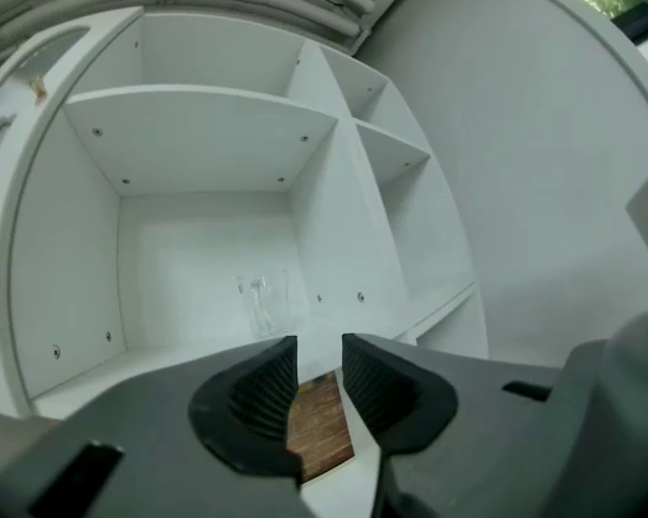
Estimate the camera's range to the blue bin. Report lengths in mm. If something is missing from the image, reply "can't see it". can't see it
Farther one, pixel (x=335, y=115) or pixel (x=447, y=302)? Pixel (x=447, y=302).
At which pixel can you see the cup, and how far away, in mm? If something is missing from the image, reply "can't see it". (x=264, y=301), 368 mm
In terms of depth, which comes first from the camera: pixel (x=347, y=158) or pixel (x=352, y=379)? Pixel (x=352, y=379).
